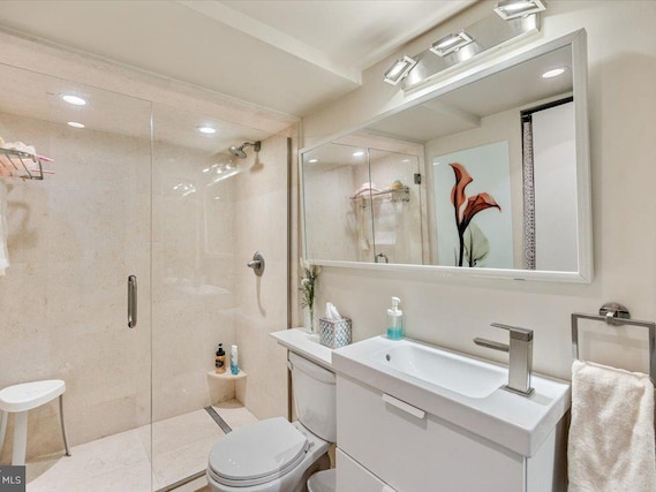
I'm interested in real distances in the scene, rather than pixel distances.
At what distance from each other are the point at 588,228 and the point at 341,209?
108cm

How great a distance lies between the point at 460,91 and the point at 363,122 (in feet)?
1.65

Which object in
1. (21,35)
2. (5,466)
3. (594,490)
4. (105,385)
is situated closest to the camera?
(594,490)

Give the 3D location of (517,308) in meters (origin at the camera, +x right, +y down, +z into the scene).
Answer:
(0.66, 0.22, 1.13)

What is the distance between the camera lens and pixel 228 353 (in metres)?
2.41

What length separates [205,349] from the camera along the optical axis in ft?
7.71

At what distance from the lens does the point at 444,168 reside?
51.3 inches

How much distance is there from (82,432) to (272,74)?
2481mm

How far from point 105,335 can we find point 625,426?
2551 millimetres

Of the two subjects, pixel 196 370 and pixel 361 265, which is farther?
pixel 196 370

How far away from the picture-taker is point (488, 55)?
1.19 metres

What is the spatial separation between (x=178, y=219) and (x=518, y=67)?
2.05 meters

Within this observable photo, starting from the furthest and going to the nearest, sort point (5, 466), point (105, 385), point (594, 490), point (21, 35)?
1. point (105, 385)
2. point (5, 466)
3. point (21, 35)
4. point (594, 490)

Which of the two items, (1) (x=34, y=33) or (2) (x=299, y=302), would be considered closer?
(1) (x=34, y=33)

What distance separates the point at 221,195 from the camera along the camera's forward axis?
2303 mm

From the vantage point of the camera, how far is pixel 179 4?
1116 mm

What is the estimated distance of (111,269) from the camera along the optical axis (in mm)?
2037

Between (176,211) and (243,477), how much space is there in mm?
1651

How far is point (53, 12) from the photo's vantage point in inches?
44.8

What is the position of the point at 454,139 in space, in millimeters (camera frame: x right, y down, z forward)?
(499, -421, 1274)

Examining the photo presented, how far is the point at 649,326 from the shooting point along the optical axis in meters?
0.87

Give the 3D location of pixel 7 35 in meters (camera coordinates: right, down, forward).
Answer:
(-1.29, -0.85, 1.21)

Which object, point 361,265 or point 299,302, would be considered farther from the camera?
point 299,302
